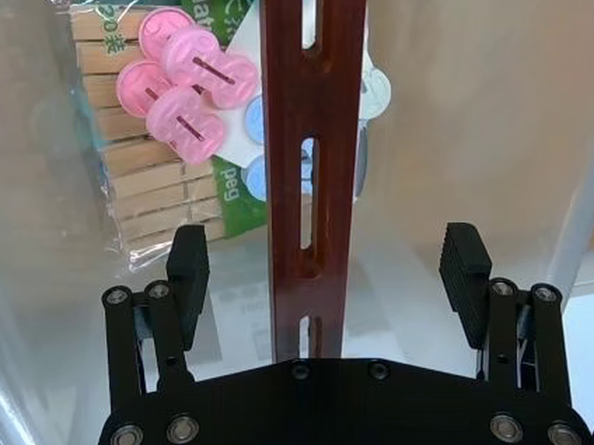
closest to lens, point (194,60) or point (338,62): point (338,62)
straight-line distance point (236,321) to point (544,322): 15.7 cm
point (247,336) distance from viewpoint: 26.2 cm
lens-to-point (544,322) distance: 14.6 cm
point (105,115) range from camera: 23.4 cm
